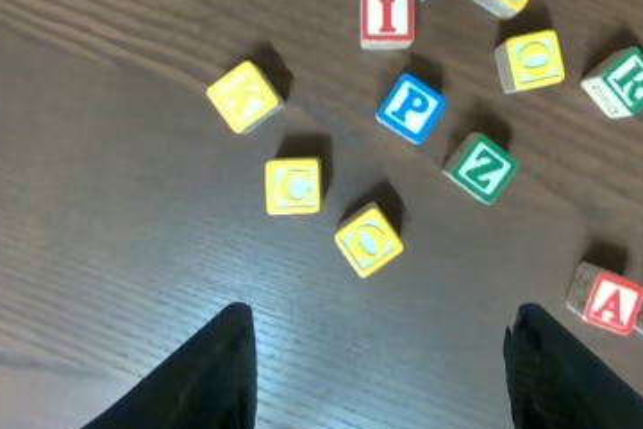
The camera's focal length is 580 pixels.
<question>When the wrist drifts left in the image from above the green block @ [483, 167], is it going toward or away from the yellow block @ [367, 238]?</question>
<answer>toward</answer>
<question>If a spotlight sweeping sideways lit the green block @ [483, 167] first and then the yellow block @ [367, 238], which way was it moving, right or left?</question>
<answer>left</answer>
